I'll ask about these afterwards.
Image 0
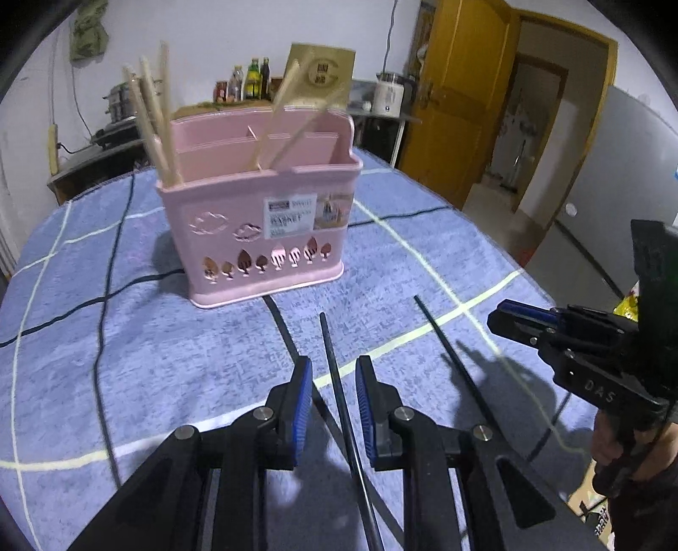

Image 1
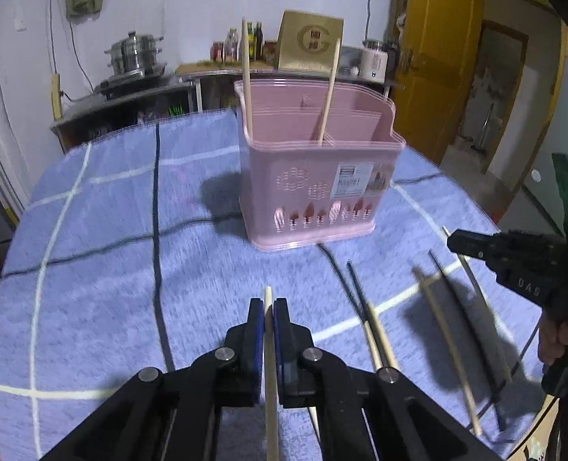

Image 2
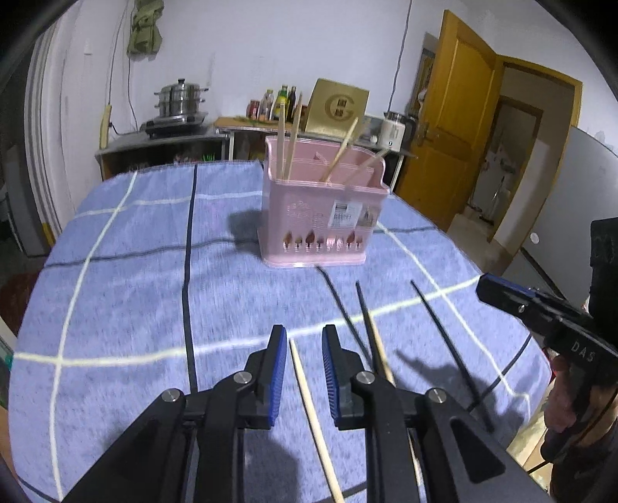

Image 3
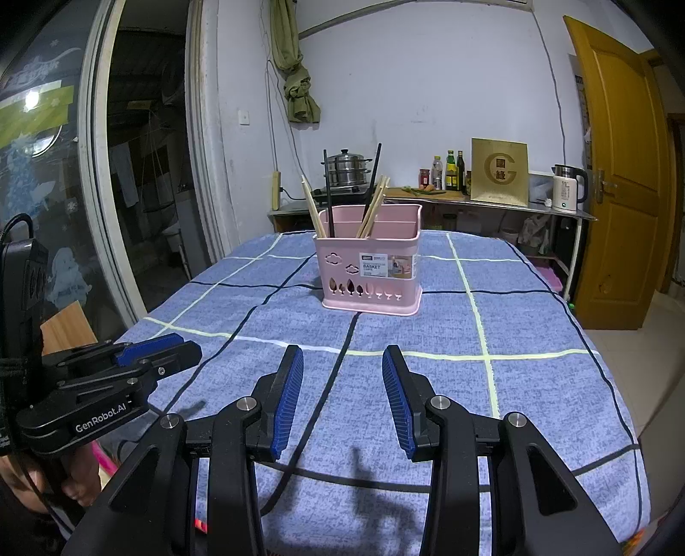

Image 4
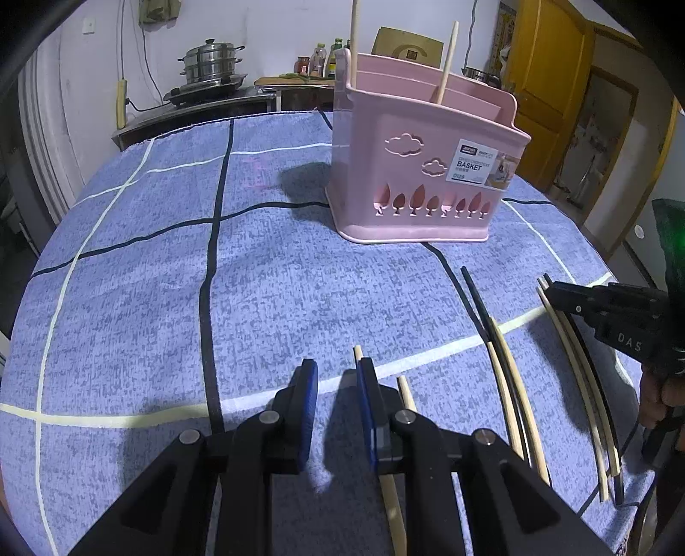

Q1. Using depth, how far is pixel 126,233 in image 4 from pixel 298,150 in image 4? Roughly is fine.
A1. It comes to 23 centimetres.

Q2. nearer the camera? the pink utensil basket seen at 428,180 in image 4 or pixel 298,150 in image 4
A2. Looks like the pink utensil basket seen at 428,180 in image 4.

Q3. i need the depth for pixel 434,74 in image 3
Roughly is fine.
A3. It's roughly 118 centimetres from the lens.

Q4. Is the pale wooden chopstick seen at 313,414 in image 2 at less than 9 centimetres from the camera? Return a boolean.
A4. false

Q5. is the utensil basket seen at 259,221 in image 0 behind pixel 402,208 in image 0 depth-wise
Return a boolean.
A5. false

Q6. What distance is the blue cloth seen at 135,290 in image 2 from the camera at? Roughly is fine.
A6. I'd say 22 centimetres.

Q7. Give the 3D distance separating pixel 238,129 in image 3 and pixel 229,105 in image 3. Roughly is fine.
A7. Roughly 15 centimetres.

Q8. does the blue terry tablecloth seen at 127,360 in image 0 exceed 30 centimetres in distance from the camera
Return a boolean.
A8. false

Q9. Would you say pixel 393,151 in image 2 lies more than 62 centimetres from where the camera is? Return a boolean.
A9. true

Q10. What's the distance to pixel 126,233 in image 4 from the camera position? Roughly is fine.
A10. 18 centimetres, roughly.

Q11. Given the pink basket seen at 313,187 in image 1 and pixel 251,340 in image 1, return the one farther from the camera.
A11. Probably the pink basket seen at 313,187 in image 1.

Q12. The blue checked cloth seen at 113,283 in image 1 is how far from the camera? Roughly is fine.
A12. It's roughly 19 centimetres from the lens.

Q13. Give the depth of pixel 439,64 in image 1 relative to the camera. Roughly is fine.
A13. Roughly 111 centimetres from the viewpoint.

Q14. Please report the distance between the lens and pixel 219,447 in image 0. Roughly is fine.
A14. It's 6 centimetres away.

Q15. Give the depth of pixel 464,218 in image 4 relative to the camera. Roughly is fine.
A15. 20 centimetres.

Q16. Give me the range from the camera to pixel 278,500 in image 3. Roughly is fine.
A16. The depth is 15 centimetres.

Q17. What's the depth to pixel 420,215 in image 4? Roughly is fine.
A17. 19 centimetres or so.

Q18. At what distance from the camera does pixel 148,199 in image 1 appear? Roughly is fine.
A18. Roughly 28 centimetres from the viewpoint.

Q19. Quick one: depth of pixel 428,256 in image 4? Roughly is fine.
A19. Looks like 19 centimetres.

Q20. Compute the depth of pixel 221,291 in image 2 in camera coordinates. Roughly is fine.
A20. Around 24 centimetres.

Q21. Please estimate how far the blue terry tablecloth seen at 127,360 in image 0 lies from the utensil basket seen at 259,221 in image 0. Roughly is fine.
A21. It's about 15 centimetres.

